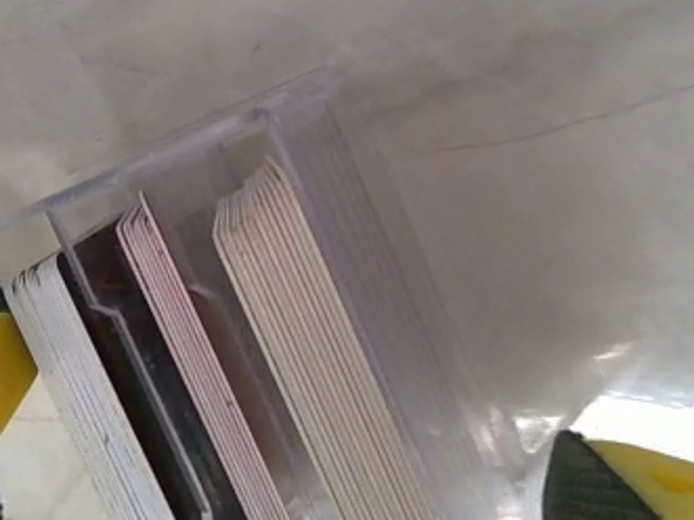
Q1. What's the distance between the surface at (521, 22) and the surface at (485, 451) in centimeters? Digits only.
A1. 9.5

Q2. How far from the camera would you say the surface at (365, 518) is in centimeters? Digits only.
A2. 13.7

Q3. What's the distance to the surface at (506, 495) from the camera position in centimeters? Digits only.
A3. 19.6

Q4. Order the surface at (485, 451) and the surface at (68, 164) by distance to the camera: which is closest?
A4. surface at (485, 451)

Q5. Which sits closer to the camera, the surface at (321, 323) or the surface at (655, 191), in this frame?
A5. surface at (321, 323)

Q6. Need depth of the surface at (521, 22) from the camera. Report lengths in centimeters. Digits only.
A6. 15.5

